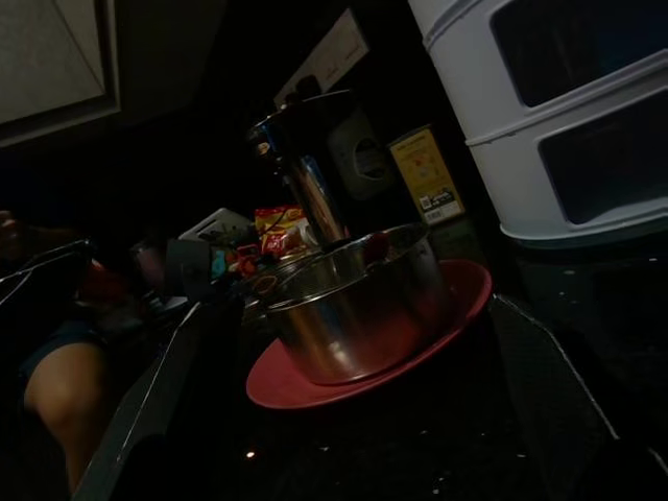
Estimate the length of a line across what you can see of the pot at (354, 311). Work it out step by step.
Actual size ≈ 12.6 cm
Edges: (283, 344), (439, 273)
Size in pixels = √((439 − 283)² + (344 − 273)²) = 171 px
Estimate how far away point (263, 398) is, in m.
0.314
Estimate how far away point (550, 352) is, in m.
0.081
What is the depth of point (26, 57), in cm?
101.0
